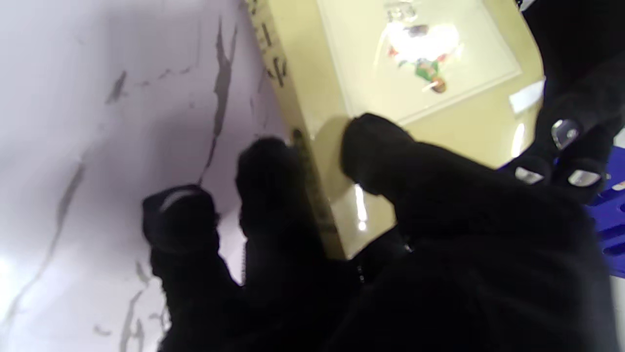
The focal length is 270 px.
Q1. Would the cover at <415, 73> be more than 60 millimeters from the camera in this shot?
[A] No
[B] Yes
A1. [B] Yes

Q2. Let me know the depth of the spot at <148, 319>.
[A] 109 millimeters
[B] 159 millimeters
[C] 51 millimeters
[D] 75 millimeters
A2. [A] 109 millimeters

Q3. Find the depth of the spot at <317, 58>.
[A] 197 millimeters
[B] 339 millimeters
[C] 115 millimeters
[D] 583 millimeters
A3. [C] 115 millimeters

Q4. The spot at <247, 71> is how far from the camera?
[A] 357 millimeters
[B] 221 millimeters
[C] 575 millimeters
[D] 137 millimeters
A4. [D] 137 millimeters

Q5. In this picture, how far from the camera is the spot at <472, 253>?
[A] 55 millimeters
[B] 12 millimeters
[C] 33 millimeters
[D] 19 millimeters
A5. [A] 55 millimeters

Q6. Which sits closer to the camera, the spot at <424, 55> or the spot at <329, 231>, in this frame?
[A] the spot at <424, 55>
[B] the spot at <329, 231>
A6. [B] the spot at <329, 231>

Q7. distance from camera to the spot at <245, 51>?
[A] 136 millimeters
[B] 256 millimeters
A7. [A] 136 millimeters

